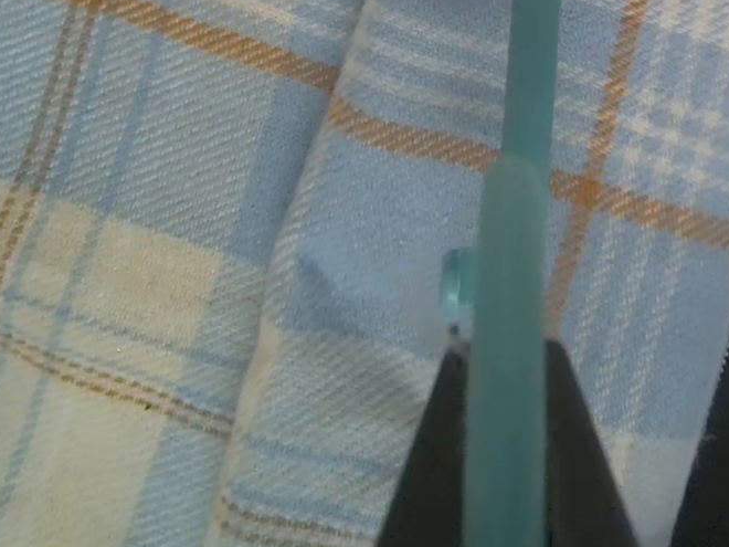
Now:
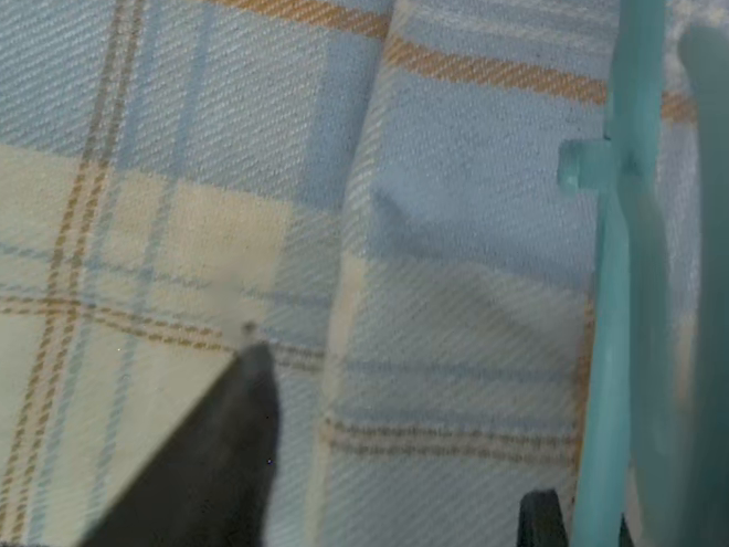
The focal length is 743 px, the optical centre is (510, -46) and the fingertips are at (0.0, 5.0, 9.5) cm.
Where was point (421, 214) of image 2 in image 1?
[348, 288]
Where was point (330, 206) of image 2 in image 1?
[261, 262]
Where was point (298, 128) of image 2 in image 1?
[235, 176]
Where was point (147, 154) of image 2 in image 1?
[79, 184]
